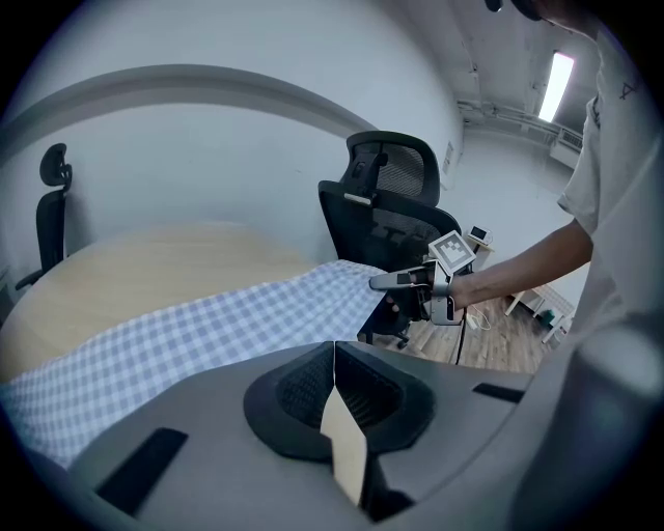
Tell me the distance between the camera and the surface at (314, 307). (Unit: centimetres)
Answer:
24.3
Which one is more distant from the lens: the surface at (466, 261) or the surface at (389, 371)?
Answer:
surface at (466, 261)
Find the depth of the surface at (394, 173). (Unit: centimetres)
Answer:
36.7
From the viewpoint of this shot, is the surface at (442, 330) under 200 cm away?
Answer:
Yes
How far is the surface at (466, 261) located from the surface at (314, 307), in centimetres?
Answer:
26.5
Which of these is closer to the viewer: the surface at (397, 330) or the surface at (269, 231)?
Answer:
surface at (397, 330)
